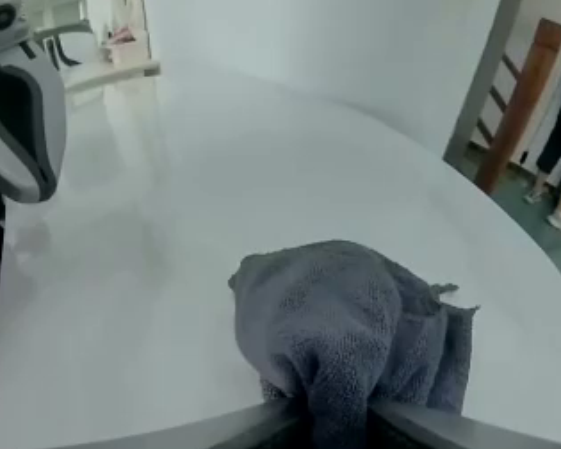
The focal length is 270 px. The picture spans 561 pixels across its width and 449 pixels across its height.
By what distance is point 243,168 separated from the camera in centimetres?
28.2

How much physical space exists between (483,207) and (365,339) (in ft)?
0.794

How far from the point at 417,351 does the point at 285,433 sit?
6.3 cm

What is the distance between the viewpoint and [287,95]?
1.736 ft

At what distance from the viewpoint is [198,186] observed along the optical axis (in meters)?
0.258

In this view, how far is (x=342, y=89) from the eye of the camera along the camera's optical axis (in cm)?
49.0

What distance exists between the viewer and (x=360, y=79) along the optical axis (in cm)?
44.8

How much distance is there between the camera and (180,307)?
0.152 meters

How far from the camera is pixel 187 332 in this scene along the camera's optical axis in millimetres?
138

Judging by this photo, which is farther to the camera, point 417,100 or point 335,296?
point 417,100

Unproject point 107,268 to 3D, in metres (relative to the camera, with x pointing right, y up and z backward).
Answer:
(-0.122, -0.027, -0.179)

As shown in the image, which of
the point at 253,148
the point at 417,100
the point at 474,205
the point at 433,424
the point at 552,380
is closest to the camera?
the point at 433,424

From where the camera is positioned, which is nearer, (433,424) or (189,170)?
(433,424)

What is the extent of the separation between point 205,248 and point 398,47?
0.418 metres

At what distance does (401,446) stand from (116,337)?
15.0 centimetres

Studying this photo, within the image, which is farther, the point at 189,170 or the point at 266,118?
the point at 266,118

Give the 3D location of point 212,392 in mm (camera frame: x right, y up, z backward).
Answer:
(-34, -76, -111)

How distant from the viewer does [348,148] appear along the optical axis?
12.93 inches

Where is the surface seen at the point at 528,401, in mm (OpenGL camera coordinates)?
(129, -92, -85)

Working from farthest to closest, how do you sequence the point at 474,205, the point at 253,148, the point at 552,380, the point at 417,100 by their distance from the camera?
the point at 417,100 → the point at 253,148 → the point at 474,205 → the point at 552,380

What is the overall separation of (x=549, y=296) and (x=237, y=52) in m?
0.822

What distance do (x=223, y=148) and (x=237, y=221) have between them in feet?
0.476

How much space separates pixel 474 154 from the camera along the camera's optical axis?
2.203m
